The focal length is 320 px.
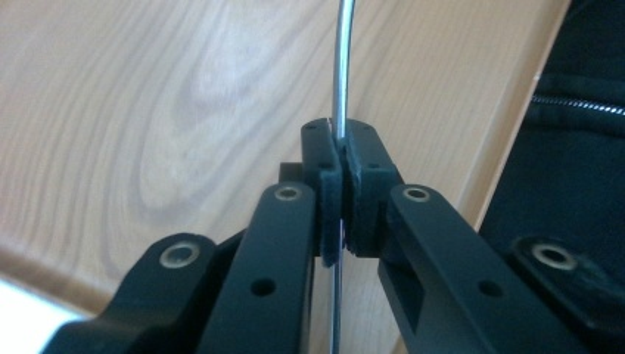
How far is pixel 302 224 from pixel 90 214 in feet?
0.395

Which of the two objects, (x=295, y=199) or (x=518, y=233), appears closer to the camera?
(x=295, y=199)

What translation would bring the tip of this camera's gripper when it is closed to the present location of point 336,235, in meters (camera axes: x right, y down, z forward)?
(0.002, 0.022, -0.013)

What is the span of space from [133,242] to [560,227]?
220 millimetres

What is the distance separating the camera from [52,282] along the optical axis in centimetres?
13.5

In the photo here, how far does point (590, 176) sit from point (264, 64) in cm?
18.2

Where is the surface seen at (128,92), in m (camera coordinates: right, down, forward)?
(-0.085, -0.039, 0.147)

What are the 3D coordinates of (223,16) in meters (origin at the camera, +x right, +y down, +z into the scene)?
(-0.044, -0.078, 0.155)

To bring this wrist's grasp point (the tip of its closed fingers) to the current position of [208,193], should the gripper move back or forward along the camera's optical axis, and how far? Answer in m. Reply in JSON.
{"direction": "forward", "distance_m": 0.040}

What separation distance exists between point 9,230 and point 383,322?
0.172 metres

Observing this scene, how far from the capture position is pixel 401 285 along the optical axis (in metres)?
0.081

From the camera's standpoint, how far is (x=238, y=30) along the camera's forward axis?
155 millimetres

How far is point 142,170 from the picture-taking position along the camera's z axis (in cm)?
14.5

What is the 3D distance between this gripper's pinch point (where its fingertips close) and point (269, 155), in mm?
52

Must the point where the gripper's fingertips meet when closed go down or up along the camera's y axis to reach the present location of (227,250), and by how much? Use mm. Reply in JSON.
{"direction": "down", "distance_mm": 21}

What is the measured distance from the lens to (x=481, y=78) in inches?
6.68

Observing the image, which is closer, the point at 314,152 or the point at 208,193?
the point at 314,152

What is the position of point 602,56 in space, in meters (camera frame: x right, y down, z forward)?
(0.163, -0.068, 0.180)

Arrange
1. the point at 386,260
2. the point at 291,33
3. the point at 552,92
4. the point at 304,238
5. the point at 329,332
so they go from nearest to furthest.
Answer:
the point at 304,238 → the point at 386,260 → the point at 329,332 → the point at 291,33 → the point at 552,92

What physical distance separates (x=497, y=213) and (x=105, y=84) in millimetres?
222

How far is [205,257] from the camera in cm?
6.3

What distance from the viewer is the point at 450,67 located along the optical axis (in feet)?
0.551

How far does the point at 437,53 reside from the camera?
168 millimetres

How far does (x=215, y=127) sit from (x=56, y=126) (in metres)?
0.070

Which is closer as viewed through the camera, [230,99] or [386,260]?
[386,260]

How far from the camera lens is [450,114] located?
16.6 centimetres

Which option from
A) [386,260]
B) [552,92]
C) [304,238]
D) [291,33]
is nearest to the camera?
[304,238]
